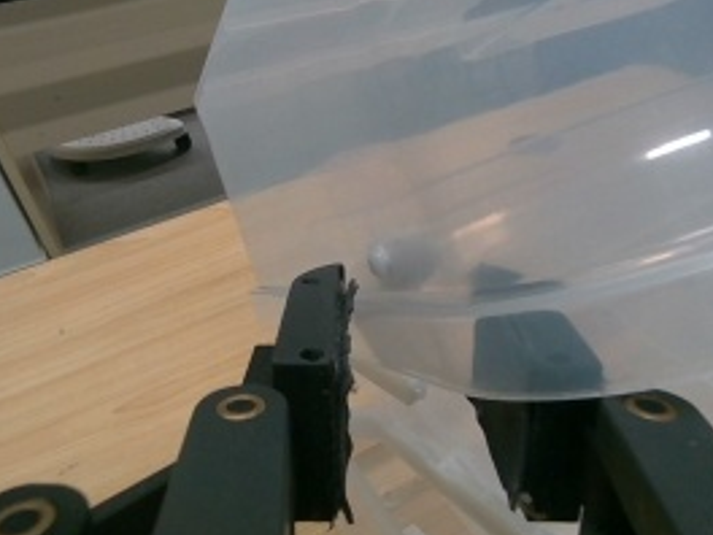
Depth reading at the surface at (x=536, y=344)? 7.8 centimeters
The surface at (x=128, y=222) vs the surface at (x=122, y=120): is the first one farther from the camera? Yes
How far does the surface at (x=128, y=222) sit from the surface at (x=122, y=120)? 37.1 centimeters
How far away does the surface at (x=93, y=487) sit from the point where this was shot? 28.9 centimeters
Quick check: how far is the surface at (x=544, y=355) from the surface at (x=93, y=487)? 28.2 centimeters
